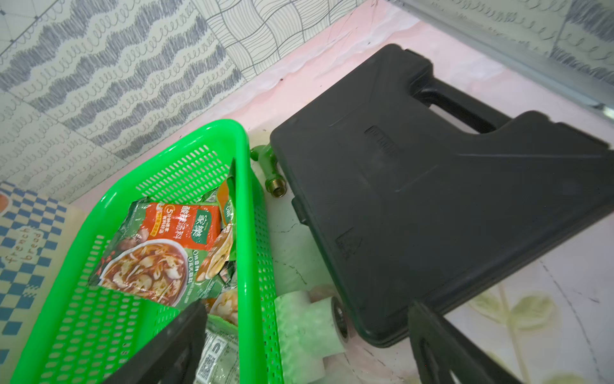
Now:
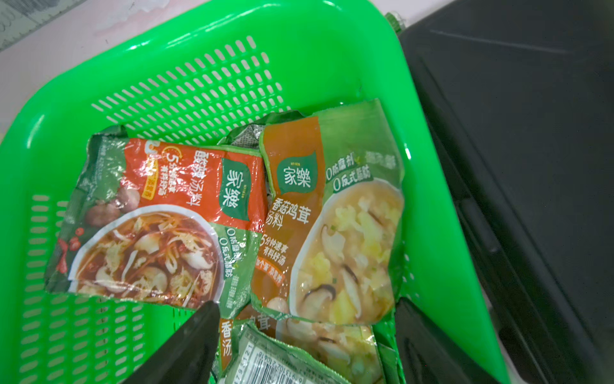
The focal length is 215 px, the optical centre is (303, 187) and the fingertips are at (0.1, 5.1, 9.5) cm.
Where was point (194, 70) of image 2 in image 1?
[182, 163]
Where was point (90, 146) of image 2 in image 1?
[130, 207]
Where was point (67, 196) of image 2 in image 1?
[112, 235]
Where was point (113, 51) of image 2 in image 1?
[148, 160]
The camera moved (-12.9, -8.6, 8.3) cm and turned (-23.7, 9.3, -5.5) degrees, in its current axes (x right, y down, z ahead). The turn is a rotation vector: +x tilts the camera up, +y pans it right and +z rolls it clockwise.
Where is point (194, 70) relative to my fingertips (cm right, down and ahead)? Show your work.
Same point in image 1: (182, 163)
Lens distortion: small
With the camera's turn undone = (182, 163) rotated by (23.7, -9.3, 5.5) degrees = (112, 34)
Shift in x = 112 - 194 = -82 px
Pixels from centre = 112 - 303 = -191 px
Depth = (focal length × move right - pixels from centre × move ahead) / shift = (215 × (-12.9) - (-191) × 8.3) / (-82) = (-2773.5 - (-1585.3)) / (-82) = -1188.2 / (-82) = 14.5 cm
Right of the camera ≈ -7.4 cm
Down from the camera ≈ -7.4 cm
Offset = (right, down, depth) - fingertips = (-7.4, -7.4, 14.5) - (0.1, 5.1, 9.5) = (-7.5, -12.5, 5.0) cm
If I closed now, would that point be between the fingertips? no
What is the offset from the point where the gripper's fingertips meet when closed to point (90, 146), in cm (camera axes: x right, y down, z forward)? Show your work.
Same point in image 1: (130, 207)
Lens distortion: small, but non-square pixels can throw off triangulation
Depth ≈ 16.3 cm
Right of the camera ≈ -16.3 cm
Down from the camera ≈ -2.9 cm
Offset = (right, down, depth) - fingertips = (-16.3, -2.9, 16.3) - (0.1, 5.1, 9.5) = (-16.4, -8.0, 6.8) cm
If I closed now, would that point be between the fingertips? no
